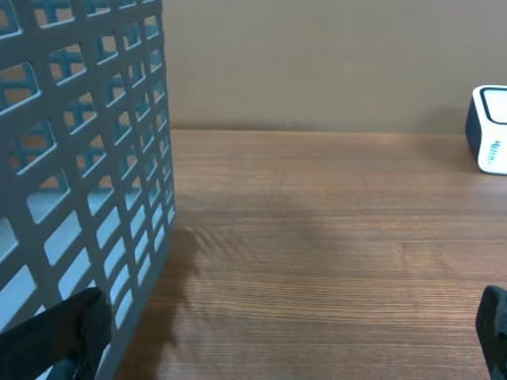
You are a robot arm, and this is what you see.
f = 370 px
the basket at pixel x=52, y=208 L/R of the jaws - left
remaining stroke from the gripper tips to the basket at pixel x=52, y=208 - 6 centimetres
